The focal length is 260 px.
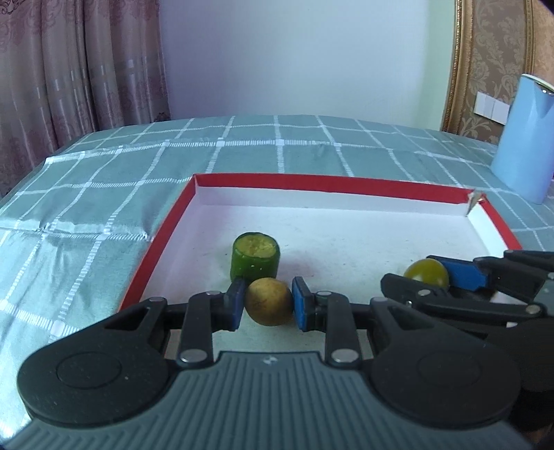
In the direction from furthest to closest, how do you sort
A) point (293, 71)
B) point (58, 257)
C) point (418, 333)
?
point (293, 71) → point (58, 257) → point (418, 333)

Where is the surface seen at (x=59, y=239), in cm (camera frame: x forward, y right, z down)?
(20.5, -22.3, 2.2)

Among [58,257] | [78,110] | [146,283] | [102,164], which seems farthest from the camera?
[78,110]

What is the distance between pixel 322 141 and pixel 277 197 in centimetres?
19.9

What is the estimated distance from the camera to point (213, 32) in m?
0.85

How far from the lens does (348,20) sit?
0.71 metres

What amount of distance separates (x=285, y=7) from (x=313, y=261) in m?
1.00

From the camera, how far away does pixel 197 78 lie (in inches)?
38.93

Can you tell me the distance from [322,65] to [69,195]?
36.79 inches

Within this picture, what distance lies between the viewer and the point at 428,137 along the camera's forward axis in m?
0.47

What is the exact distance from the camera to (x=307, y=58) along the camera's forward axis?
84.9cm

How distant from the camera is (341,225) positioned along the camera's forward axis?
228 millimetres

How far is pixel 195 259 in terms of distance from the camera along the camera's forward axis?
0.20 metres

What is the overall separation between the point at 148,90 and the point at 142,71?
0.334ft

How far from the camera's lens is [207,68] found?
3.134ft

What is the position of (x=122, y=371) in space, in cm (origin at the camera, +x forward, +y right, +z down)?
(4.8, -3.7, 3.8)

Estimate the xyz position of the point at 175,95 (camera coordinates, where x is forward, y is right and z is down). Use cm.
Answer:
(105.8, -44.7, -58.5)

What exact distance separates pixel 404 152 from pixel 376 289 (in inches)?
11.96

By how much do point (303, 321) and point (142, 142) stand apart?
41.6cm

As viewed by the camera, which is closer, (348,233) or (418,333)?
(418,333)

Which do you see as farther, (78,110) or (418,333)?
(78,110)

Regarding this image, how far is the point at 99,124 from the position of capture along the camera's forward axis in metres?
0.74

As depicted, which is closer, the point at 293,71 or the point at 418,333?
the point at 418,333
